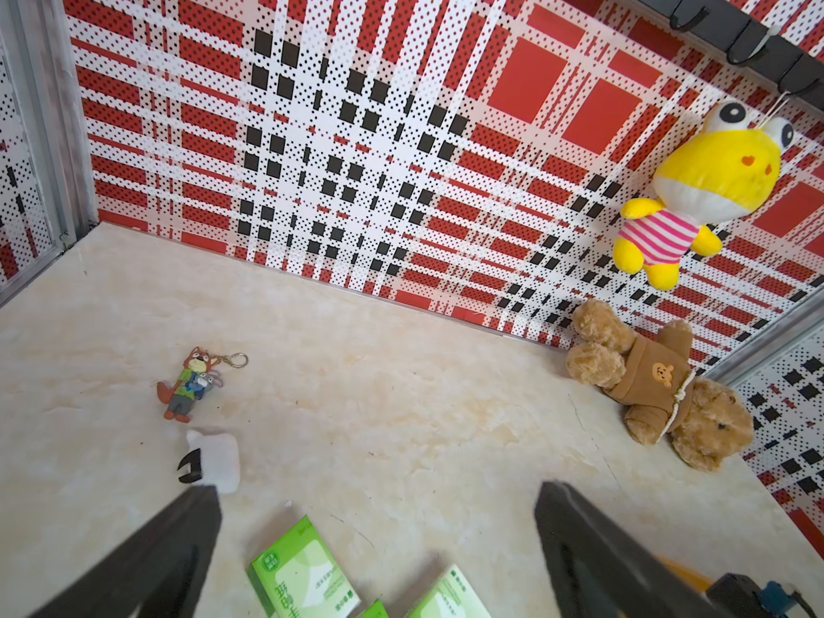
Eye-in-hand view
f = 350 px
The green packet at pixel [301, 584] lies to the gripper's left.
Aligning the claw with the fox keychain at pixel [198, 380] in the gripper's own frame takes 182 millimetres left and 138 millimetres down.
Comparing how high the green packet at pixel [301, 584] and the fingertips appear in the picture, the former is lower.
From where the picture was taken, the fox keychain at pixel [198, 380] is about 356 millimetres away.
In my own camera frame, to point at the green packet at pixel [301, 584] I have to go down.
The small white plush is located 261 millimetres from the end effector's fingertips.
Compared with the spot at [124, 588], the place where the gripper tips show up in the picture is higher.
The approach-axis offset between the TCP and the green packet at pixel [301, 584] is 80 millimetres.
